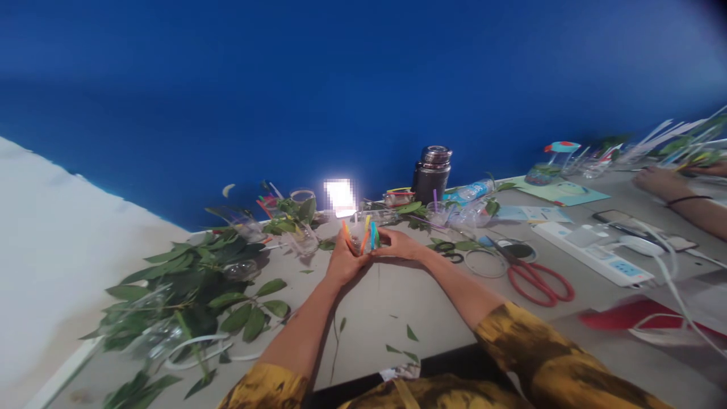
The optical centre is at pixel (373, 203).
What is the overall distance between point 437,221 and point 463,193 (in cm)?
17.6

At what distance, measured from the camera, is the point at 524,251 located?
43.1 centimetres

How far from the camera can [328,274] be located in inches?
14.19

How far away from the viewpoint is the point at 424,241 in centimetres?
48.7

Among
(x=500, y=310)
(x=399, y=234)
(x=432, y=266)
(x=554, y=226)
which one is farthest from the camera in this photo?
(x=554, y=226)

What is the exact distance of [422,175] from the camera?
0.462m

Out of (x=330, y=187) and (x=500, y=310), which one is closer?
(x=500, y=310)

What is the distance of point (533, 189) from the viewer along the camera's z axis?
65.4 cm

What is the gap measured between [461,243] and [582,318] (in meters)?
1.023

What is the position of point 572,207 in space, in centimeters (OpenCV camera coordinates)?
(61.6, 1.8, 55.6)

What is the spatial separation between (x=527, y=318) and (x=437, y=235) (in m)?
0.263

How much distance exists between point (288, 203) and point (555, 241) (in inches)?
26.19

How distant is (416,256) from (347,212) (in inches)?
11.04

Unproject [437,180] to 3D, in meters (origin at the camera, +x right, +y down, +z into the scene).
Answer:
(0.162, -0.078, 0.458)

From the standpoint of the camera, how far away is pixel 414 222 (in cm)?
52.4

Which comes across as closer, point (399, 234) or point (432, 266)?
point (432, 266)

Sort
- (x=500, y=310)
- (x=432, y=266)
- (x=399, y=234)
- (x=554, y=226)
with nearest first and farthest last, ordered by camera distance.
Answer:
(x=500, y=310) → (x=432, y=266) → (x=399, y=234) → (x=554, y=226)

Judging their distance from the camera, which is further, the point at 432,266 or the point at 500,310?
the point at 432,266

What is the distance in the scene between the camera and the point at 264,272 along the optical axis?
0.439 metres

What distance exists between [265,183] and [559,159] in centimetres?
92.5

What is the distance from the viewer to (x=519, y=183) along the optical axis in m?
0.695

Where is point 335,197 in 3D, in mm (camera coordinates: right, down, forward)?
(-118, -22, 553)

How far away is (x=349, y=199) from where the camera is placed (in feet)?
1.854
